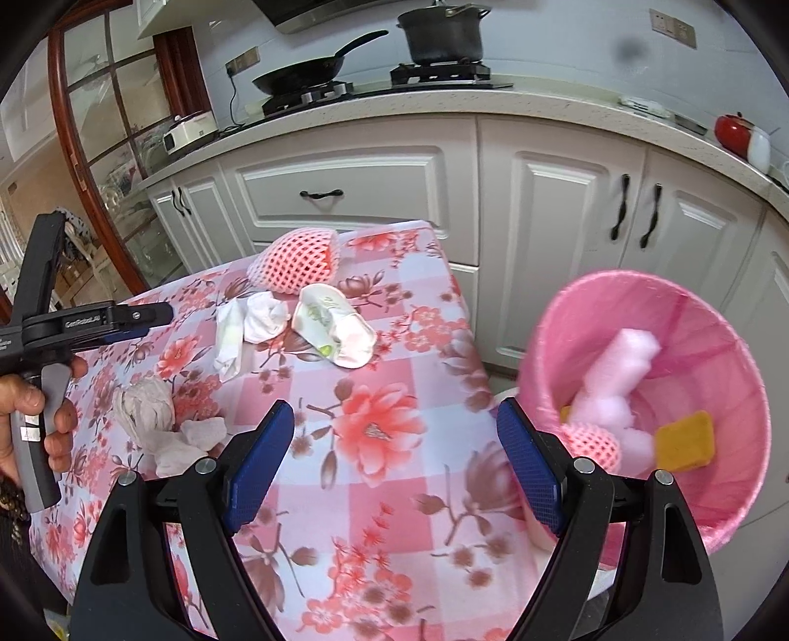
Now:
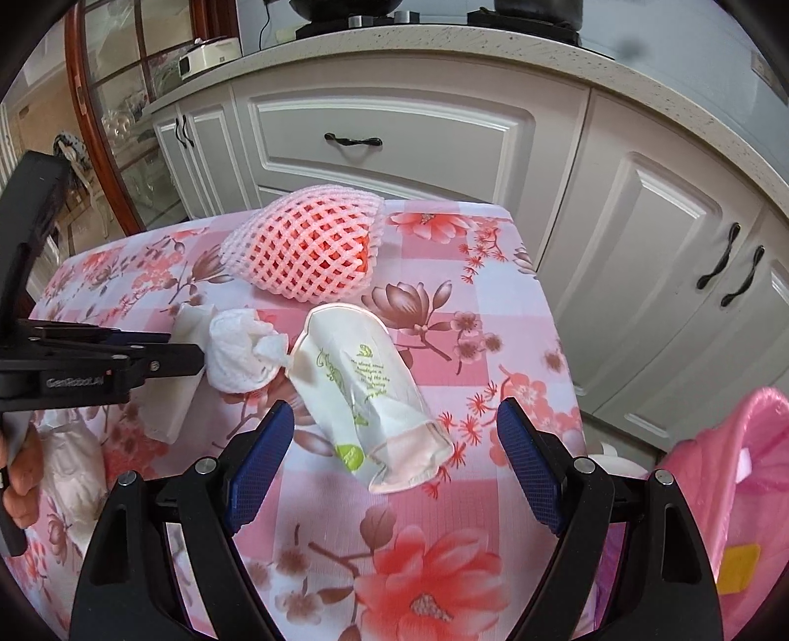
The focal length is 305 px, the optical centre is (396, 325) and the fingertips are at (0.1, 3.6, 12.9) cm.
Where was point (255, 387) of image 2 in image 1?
[274, 336]
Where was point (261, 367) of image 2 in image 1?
[275, 326]
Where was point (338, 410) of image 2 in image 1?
[318, 331]
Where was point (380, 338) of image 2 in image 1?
[340, 297]
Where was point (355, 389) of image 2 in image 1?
[323, 309]
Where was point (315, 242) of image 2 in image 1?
[300, 257]
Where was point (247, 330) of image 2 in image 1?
[267, 301]
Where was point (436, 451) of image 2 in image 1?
[367, 338]
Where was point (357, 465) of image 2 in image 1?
[329, 353]
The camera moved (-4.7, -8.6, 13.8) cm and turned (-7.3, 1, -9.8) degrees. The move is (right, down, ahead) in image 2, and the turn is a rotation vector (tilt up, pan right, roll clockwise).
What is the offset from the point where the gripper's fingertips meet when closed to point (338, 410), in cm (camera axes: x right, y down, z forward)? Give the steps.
Same point in image 1: (318, 331)
Lens distortion: small
Without the rotation = (318, 331) rotated by (7.3, -1, 9.8) degrees = (315, 278)
Shift in y = 278 - 410 = -132 px
Pixels from centre = 278 - 325 = -47 px
Depth = (focal length * move down - pixels from centre * move ahead) / shift = (305 * (-8.6) - (-47) * 13.8) / (-132) = (-2623 - (-648.6)) / (-132) = -1974.4 / (-132) = 15.0 cm
Right of the camera ~ -3.0 cm
Down from the camera ~ 4.3 cm
From the fingertips = (right, down, depth) - fingertips = (-3.0, 4.3, 15.0) - (0.1, 3.6, 12.9) = (-3.1, 0.7, 2.1) cm
If I closed now, would that point be between the fingertips? no
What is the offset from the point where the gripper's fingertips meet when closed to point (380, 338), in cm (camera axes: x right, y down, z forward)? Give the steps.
Same point in image 1: (340, 297)
Lens distortion: small
Without the rotation = (340, 297) rotated by (7.3, -1, 9.8) degrees = (342, 247)
Shift in y = 247 - 338 = -91 px
Pixels from centre = 247 - 325 = -78 px
Depth = (focal length * move down - pixels from centre * move ahead) / shift = (305 * (-8.6) - (-78) * 13.8) / (-91) = (-2623 - (-1076.4)) / (-91) = -1546.6 / (-91) = 17.0 cm
Right of the camera = (x - centre x) * depth / focal length = (380 - 396) * 17.0 / 305 = -0.9 cm
Down from the camera = (y - centre y) * depth / focal length = (338 - 325) * 17.0 / 305 = 0.7 cm
From the fingertips = (right, down, depth) - fingertips = (-0.9, 0.7, 17.0) - (0.1, 3.6, 12.9) = (-1.0, -2.9, 4.1) cm
If I closed now, would that point be between the fingertips? no
